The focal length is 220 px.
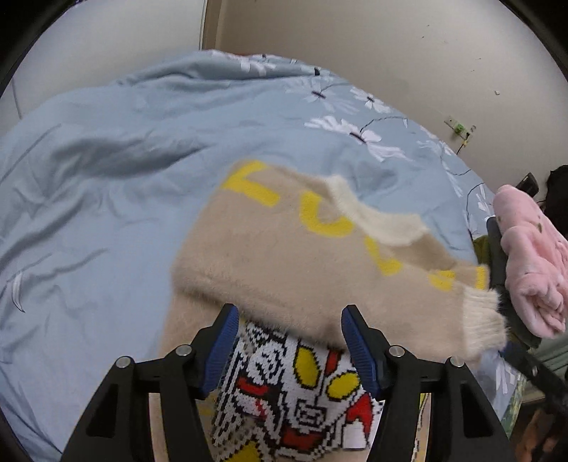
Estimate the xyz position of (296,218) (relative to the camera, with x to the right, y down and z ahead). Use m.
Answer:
(0.008, -0.024, 0.169)

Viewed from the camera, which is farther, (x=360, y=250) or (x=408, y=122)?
(x=408, y=122)

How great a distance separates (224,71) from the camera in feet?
1.459

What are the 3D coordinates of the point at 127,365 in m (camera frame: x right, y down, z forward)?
(-0.061, 0.045, 0.059)

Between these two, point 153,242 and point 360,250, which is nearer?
point 360,250

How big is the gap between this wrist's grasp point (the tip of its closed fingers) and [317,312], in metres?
0.027

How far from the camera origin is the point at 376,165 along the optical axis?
28.6 cm

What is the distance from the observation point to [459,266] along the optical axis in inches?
7.81

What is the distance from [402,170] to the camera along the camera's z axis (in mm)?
308

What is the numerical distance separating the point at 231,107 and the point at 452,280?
0.516 metres

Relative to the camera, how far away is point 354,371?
0.147 metres

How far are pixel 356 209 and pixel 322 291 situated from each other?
0.420ft

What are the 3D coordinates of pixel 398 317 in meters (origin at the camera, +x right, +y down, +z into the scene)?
(0.089, 0.054, 0.152)

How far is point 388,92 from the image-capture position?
4.036ft

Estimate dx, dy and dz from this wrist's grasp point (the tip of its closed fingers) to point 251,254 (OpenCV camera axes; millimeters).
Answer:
(-23, -31, 15)

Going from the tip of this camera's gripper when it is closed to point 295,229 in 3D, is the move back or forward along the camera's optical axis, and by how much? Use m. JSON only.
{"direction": "forward", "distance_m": 0.034}

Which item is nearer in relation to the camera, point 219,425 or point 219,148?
point 219,425

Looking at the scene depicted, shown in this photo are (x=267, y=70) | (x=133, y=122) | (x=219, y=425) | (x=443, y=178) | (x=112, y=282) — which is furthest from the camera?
(x=267, y=70)

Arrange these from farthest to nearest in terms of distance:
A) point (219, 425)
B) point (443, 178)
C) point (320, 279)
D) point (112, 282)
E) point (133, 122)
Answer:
1. point (443, 178)
2. point (133, 122)
3. point (112, 282)
4. point (320, 279)
5. point (219, 425)

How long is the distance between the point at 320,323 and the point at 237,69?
26.23 inches

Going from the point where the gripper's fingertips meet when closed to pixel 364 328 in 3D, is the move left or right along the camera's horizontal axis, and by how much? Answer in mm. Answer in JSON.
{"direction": "right", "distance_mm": 36}

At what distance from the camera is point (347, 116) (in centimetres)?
48.9

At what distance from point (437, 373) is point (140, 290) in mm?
269

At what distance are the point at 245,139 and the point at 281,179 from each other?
5.66 inches

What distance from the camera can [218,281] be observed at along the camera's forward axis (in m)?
0.134

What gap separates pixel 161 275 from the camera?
0.719 ft

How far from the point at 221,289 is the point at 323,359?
0.090 metres
